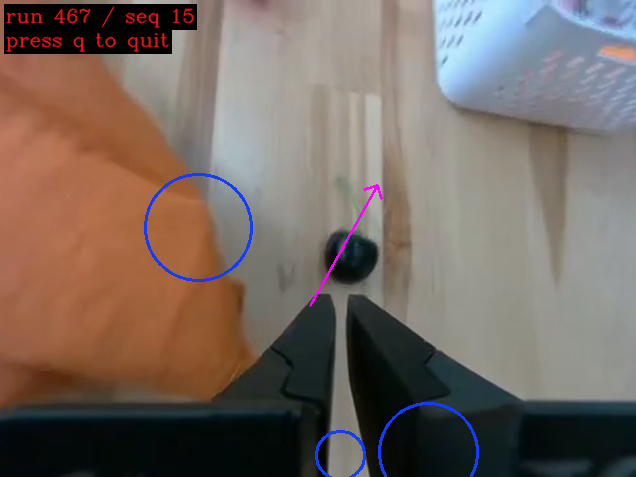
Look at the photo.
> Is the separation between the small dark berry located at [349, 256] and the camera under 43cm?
Yes
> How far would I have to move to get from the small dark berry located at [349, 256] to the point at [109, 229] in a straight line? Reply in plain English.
The real-world distance between the small dark berry located at [349, 256] and the point at [109, 229] is approximately 10.1cm.
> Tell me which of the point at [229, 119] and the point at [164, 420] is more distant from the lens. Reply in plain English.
In this photo, of the point at [229, 119] and the point at [164, 420], the more distant one is the point at [229, 119].
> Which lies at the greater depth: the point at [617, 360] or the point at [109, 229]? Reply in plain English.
Of the point at [617, 360] and the point at [109, 229], the camera is farther from the point at [617, 360].
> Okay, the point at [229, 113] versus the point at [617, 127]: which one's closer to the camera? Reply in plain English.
Measured from the camera, the closer of the point at [229, 113] and the point at [617, 127] is the point at [229, 113].
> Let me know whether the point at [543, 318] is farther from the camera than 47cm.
No
